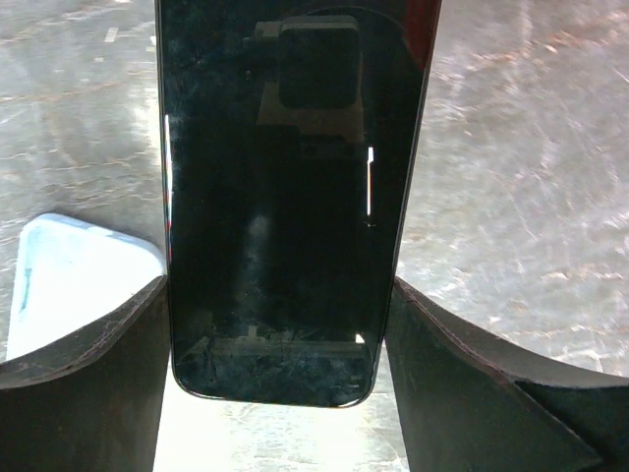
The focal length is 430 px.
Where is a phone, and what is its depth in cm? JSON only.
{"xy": [292, 81], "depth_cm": 11.3}
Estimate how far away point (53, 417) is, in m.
0.067
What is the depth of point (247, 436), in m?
0.299
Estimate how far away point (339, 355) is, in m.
0.140
